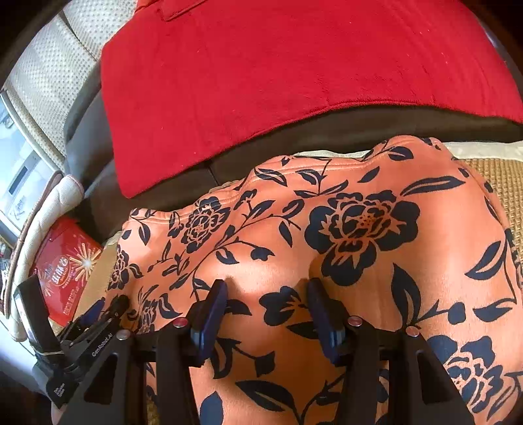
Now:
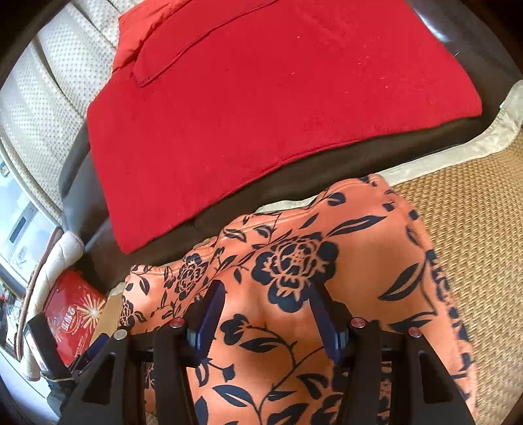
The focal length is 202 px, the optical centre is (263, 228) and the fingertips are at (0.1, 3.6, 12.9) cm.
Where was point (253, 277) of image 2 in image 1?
[308, 240]
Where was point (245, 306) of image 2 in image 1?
[295, 278]
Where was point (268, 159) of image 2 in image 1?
[312, 103]
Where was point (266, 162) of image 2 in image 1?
[310, 105]
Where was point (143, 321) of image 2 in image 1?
[139, 276]
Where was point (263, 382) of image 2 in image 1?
[313, 378]
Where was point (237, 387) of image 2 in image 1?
[274, 385]
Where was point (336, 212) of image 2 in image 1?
[404, 168]
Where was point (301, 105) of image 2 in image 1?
[358, 55]
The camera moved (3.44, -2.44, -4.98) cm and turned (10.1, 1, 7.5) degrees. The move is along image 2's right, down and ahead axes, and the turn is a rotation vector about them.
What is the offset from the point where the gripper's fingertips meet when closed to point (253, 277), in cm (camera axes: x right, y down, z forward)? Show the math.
Same point in image 1: (308, 240)
Lens distortion: small
With the camera's turn undone = (308, 240) rotated by (-10.1, -1, -7.5) degrees = (309, 270)
Disparity in x = 309 − 253 = 56 px
Pixels from centre = 309 − 263 = 46 px
Depth = (focal length × move right − pixels from centre × move ahead) / disparity = (202 × 3.44 − 46 × (-4.98)) / 56 = (694.88 − (-229.08)) / 56 = 923.96 / 56 = 16.5 cm
Right of the camera = (x − centre x) × depth / focal length = (253 − 263) × 16.5 / 202 = -0.8 cm
Down from the camera = (y − centre y) × depth / focal length = (277 − 228) × 16.5 / 202 = 4.0 cm
Offset = (right, down, depth) − fingertips = (-0.8, 4.0, 16.5) − (0.1, 3.6, 12.9) = (-0.9, 0.4, 3.6) cm
If I closed now, would that point be between the fingertips? no
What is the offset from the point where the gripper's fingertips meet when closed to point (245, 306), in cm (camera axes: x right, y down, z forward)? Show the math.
Same point in image 1: (295, 278)
Lens distortion: small
With the camera's turn undone = (295, 278) rotated by (-10.1, -1, -7.5) degrees = (302, 313)
Disparity in x = 302 − 245 = 57 px
Pixels from centre = 302 − 263 = 39 px
Depth = (focal length × move right − pixels from centre × move ahead) / disparity = (202 × 3.44 − 39 × (-4.98)) / 57 = (694.88 − (-194.22)) / 57 = 889.1 / 57 = 15.6 cm
Right of the camera ≈ -1.5 cm
Down from the camera ≈ 6.4 cm
Offset = (right, down, depth) − fingertips = (-1.5, 6.4, 15.6) − (0.1, 3.6, 12.9) = (-1.6, 2.8, 2.7) cm
If I closed now, would that point be between the fingertips? no
